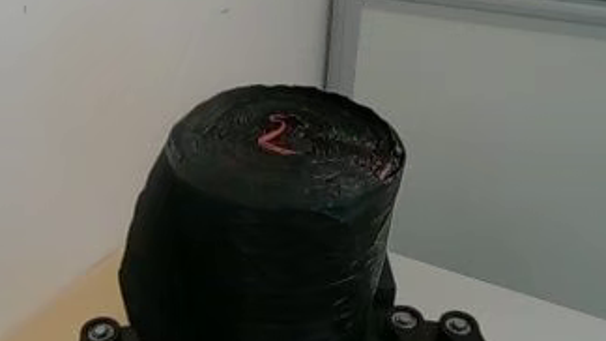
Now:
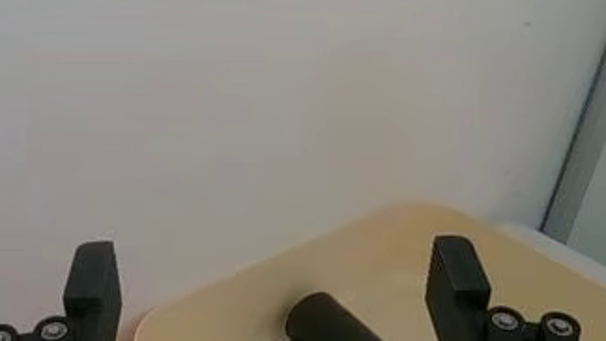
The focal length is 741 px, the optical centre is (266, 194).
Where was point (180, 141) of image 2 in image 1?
out of view
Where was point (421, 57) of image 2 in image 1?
[90, 81]
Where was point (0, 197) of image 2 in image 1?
out of view
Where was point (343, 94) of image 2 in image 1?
out of view
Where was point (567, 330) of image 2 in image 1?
on the gripper
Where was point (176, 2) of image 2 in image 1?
out of view
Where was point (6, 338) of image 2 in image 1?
on the gripper
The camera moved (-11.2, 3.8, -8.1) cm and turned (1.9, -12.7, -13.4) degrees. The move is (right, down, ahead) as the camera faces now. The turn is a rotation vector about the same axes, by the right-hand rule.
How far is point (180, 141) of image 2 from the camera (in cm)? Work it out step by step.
In image 1: out of view, so can't triangulate
Estimated depth ≈ 43.8 cm
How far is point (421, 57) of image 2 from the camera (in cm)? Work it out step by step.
In image 1: (90, 81)
Lens distortion: small
With the camera's turn undone = (90, 81) rotated by (-1.9, 12.7, 13.4) degrees = (283, 90)
Shift in x = 283 - 421 = -138 px
Pixels from centre = 283 - 266 = 17 px
Depth = (focal length · move right - pixels from centre · move ahead) / shift = (741 · (-11.2) - 17 · (-8.1)) / (-138) = (-8299.2 - (-137.7)) / (-138) = -8161.5 / (-138) = 59.1 cm
